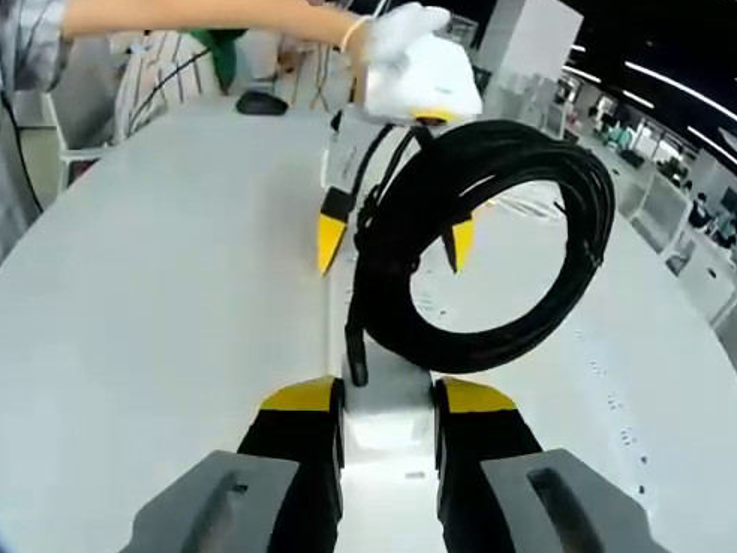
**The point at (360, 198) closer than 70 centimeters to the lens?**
Yes.

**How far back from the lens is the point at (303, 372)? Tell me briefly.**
About 20.2 centimeters.

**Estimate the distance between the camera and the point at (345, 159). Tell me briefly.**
Maybe 22.3 centimeters.

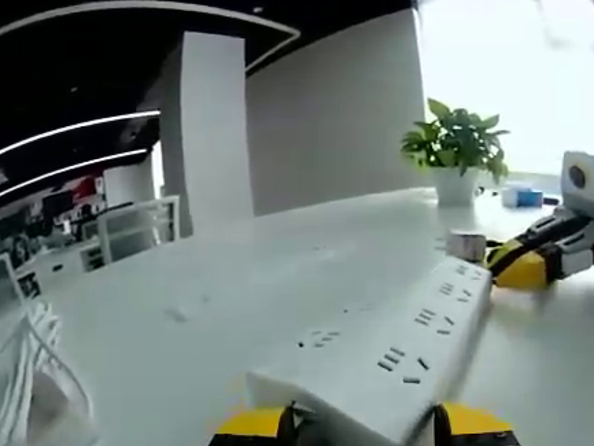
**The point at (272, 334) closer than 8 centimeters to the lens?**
No.

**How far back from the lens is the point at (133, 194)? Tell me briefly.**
About 461.4 centimeters.

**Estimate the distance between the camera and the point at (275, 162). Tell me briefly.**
Maybe 339.7 centimeters.

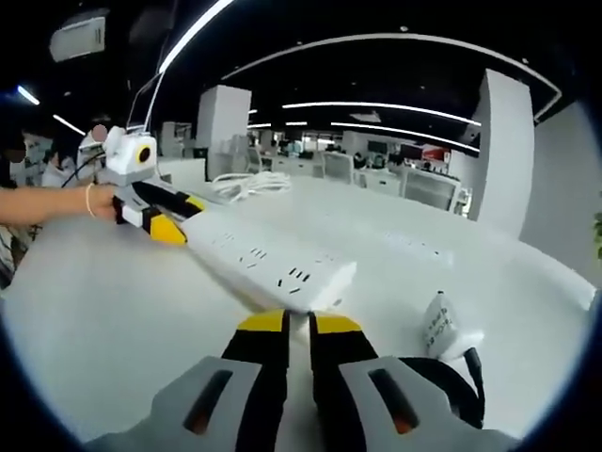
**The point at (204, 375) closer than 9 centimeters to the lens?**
Yes.

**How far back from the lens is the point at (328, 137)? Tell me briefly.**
About 457.9 centimeters.

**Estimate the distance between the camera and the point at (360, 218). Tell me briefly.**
Maybe 40.0 centimeters.

